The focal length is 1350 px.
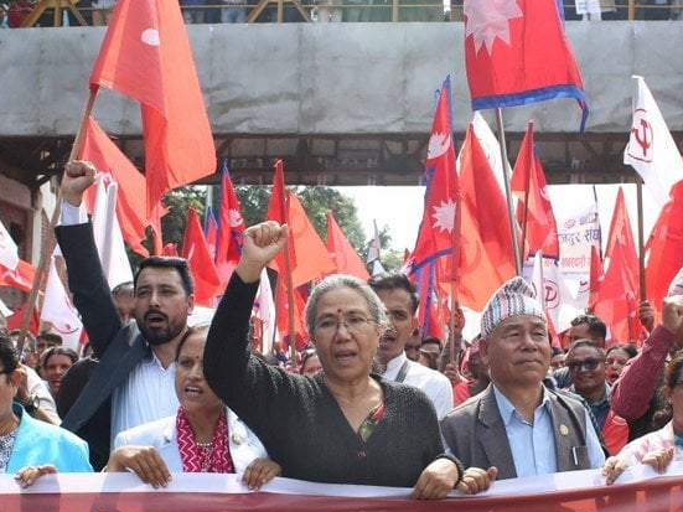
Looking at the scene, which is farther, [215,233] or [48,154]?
[48,154]

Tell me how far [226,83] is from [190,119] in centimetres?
1251

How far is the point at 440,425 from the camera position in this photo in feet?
13.5

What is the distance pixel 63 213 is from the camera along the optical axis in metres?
4.65

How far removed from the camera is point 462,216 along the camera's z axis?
8812mm

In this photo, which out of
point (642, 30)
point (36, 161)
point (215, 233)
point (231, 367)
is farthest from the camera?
point (36, 161)

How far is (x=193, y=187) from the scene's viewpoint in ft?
91.8

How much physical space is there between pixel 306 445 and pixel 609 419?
2.67 metres

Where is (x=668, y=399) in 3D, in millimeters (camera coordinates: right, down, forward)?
(1033, 454, 4229)

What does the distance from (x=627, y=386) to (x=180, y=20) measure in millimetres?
2771

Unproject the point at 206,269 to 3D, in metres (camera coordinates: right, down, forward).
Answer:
(-1.18, 0.12, 11.82)

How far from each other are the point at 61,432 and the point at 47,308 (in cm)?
626

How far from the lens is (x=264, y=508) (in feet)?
11.9

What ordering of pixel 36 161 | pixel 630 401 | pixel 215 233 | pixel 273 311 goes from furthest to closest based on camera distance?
pixel 36 161 > pixel 215 233 > pixel 273 311 > pixel 630 401

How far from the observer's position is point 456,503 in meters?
3.64

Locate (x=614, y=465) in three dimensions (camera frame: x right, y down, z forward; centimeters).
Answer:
(75, 58, 369)

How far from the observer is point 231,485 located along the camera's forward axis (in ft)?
11.9

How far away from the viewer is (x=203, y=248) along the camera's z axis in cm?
1194

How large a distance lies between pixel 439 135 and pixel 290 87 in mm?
9898

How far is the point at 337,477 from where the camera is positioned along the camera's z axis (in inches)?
141

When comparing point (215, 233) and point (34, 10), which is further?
point (34, 10)

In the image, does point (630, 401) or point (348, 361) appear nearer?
point (348, 361)

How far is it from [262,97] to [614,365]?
11.5 meters
